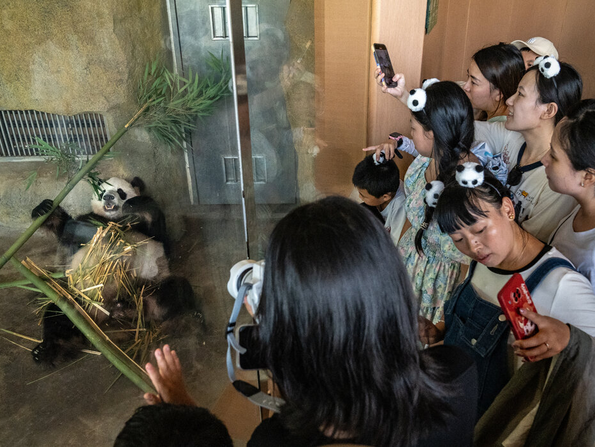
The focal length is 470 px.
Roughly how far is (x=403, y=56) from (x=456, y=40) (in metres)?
1.40

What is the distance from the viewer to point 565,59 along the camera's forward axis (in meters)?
3.36

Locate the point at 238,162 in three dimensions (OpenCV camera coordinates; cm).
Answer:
(-17, -18, 139)

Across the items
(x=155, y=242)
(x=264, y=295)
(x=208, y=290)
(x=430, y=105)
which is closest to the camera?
(x=264, y=295)

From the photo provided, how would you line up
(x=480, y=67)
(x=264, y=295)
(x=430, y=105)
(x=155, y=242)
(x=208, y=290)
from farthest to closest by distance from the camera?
(x=480, y=67)
(x=430, y=105)
(x=208, y=290)
(x=155, y=242)
(x=264, y=295)

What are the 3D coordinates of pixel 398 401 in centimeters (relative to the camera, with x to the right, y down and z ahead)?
(14, 25, 65)

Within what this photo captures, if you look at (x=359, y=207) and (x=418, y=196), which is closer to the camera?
(x=359, y=207)

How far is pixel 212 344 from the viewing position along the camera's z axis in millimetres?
1288

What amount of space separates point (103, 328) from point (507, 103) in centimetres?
150

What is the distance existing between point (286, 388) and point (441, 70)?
289 cm

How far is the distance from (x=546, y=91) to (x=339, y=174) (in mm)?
961

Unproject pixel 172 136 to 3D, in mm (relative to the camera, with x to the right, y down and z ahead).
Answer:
(-294, -205, 1102)

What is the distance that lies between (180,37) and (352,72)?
120 centimetres

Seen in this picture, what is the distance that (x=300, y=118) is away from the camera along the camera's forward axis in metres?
1.93

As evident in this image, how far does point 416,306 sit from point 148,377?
0.60 metres

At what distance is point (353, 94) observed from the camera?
7.20ft

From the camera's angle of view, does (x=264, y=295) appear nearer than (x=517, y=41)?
Yes

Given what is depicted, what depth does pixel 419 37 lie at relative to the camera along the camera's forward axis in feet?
6.91

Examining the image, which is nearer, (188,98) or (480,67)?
(188,98)

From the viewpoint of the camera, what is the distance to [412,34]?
2.09 meters

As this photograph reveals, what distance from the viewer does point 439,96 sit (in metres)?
1.54

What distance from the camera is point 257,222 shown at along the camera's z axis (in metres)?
1.65

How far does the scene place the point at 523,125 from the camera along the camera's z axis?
1562 millimetres
